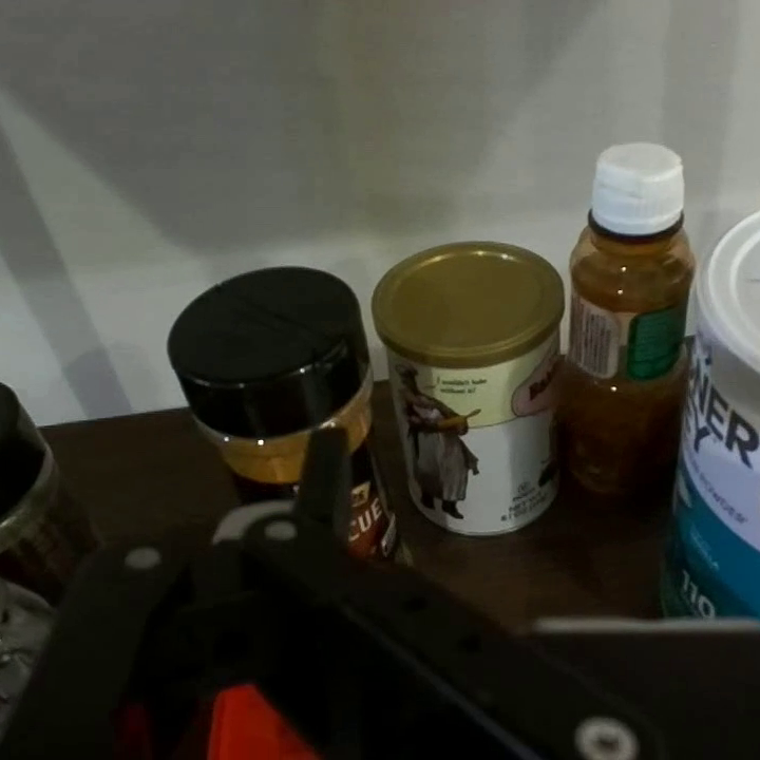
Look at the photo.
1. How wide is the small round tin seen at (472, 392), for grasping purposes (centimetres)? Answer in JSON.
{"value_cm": 6}
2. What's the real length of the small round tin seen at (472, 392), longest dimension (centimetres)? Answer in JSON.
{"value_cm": 12}
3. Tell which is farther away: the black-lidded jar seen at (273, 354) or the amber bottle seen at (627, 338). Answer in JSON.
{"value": "amber bottle"}
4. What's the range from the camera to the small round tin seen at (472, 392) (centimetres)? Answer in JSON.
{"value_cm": 27}
